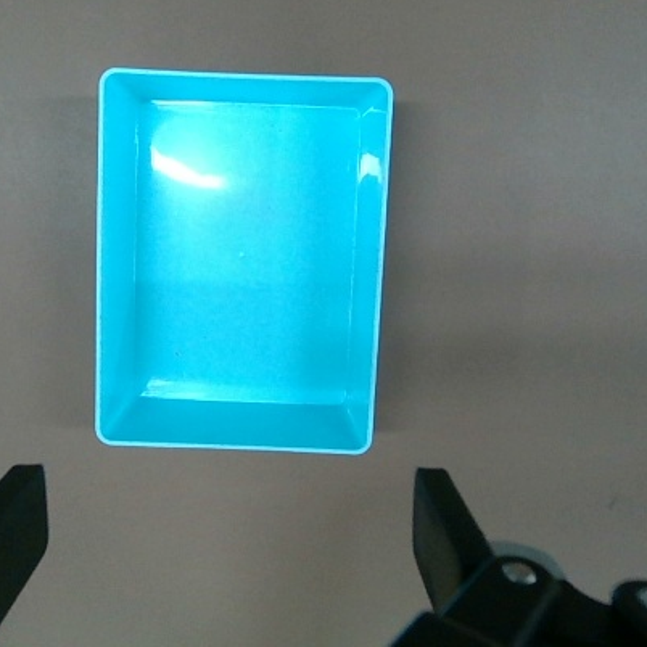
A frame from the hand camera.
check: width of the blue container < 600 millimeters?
yes
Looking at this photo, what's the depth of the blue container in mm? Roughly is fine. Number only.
617
